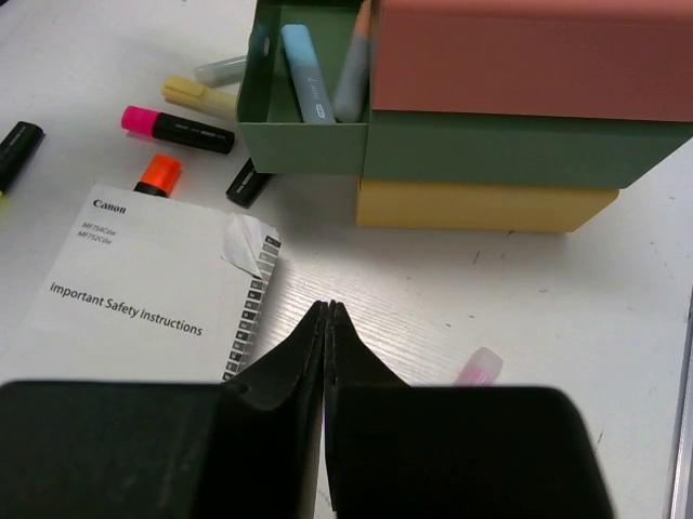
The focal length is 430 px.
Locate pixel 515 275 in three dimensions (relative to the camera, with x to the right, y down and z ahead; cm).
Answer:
(14.8, 0.8, 37.1)

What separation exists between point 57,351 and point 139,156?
0.623 ft

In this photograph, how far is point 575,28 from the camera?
0.622 feet

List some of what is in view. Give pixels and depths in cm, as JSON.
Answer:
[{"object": "green drawer", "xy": [309, 134], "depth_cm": 26.1}, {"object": "pink highlighter", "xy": [476, 369], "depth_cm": 33.1}]

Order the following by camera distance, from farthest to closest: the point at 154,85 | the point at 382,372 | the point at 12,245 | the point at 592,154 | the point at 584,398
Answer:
1. the point at 154,85
2. the point at 12,245
3. the point at 584,398
4. the point at 592,154
5. the point at 382,372

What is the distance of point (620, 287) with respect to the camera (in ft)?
1.216

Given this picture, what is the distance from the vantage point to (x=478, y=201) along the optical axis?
1.074ft

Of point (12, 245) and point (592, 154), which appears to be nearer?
point (592, 154)

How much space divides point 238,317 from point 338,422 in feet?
0.964

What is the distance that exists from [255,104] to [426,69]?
0.412 feet

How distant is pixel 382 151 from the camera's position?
271 mm

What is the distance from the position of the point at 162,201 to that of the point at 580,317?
36.7 cm

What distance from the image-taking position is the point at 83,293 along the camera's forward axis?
1.097ft

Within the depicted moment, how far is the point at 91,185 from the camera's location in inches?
15.24

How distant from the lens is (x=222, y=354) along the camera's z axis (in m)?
0.310

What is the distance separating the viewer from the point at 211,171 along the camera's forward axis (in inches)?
15.66

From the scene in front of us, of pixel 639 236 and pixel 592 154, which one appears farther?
pixel 639 236

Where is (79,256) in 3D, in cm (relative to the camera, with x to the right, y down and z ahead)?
(-21.9, -0.7, 34.4)
